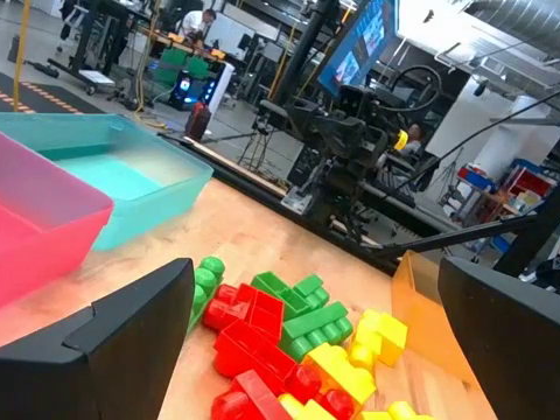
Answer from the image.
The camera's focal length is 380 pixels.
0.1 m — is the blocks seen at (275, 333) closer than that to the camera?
No
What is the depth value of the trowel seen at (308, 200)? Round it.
No trowel in this image
